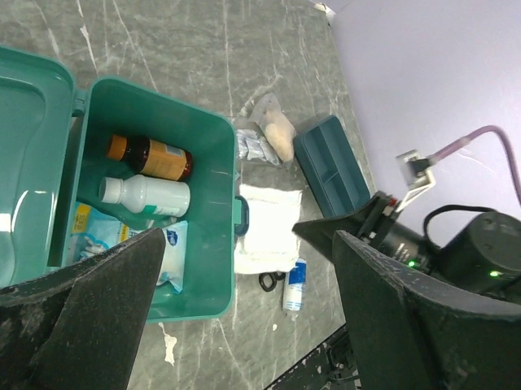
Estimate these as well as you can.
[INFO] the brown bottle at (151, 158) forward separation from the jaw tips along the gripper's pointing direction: 19.6cm
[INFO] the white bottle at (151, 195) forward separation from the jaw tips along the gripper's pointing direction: 15.6cm
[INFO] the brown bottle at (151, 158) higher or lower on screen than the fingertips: higher
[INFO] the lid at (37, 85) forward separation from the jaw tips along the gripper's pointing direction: 15.7cm
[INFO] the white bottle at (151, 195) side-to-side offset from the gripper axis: left by 12.9cm
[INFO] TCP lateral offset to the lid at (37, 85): left by 19.0cm
